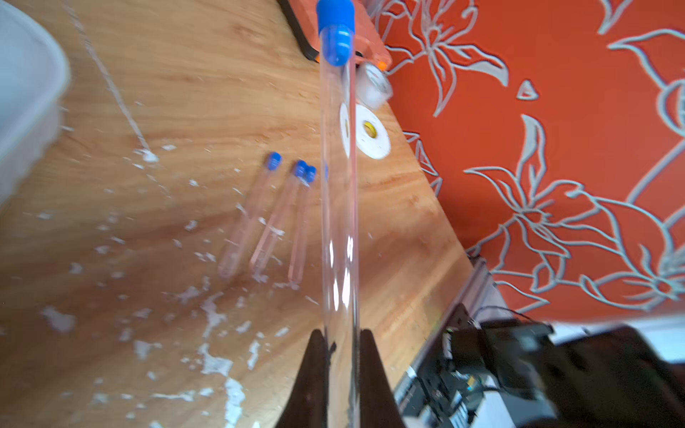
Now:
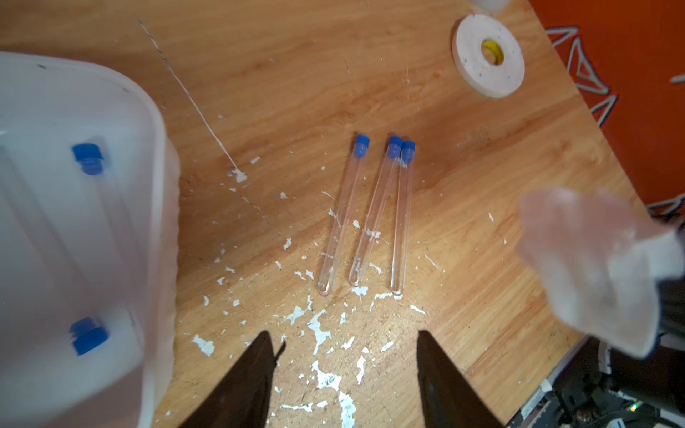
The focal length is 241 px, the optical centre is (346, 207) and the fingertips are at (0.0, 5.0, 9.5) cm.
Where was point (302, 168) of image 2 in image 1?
[216, 165]
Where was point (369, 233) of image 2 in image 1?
[274, 230]
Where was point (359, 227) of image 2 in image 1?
[265, 223]
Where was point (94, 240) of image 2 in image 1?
out of view
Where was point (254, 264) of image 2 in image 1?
[148, 238]
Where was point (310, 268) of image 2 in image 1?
[211, 251]
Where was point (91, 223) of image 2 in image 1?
out of view
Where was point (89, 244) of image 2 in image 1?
out of view
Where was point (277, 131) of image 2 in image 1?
[197, 131]
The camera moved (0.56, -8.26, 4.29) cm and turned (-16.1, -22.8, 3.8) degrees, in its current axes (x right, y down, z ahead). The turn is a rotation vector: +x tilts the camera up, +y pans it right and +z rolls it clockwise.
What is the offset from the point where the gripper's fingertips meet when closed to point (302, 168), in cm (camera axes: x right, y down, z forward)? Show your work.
Match in image 1: (216, 165)
Lens distortion: small
Corrected for the turn = (216, 165) rotated by (16.1, 22.8, -3.8) degrees = (313, 105)
Disparity in y = 105 - 168 = -63 px
Pixels from centre = 105 - 207 = -102 px
Depth = (focal length · move down - pixels from centre · move ahead) / disparity = (241 · (-8.26) - (-102) · 4.29) / (-63) = (-1990.66 - (-437.58)) / (-63) = -1553.08 / (-63) = 24.7 cm
Right of the camera ≈ -4.5 cm
Down from the camera ≈ -3.8 cm
Offset = (right, down, depth) - fingertips = (-4.5, -3.8, 24.7) - (0.0, 5.0, 9.5) = (-4.5, -8.8, 15.2) cm
If I closed now, would that point be between the fingertips? no
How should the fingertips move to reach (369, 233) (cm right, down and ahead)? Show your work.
Match in image 1: (274, 230)
Lens distortion: small
Corrected for the turn = (274, 230) rotated by (16.1, 22.8, -3.8) degrees = (372, 163)
Disparity in y = 163 - 233 = -70 px
Pixels from centre = 163 - 207 = -44 px
Depth = (focal length · move down - pixels from centre · move ahead) / disparity = (241 · (-8.26) - (-44) · 4.29) / (-70) = (-1990.66 - (-188.76)) / (-70) = -1801.9 / (-70) = 25.7 cm
Right of the camera ≈ 2.5 cm
Down from the camera ≈ 2.6 cm
Offset = (right, down, depth) - fingertips = (2.5, 2.6, 25.7) - (0.0, 5.0, 9.5) = (2.5, -2.4, 16.2) cm
If I closed now, would that point be between the fingertips? no
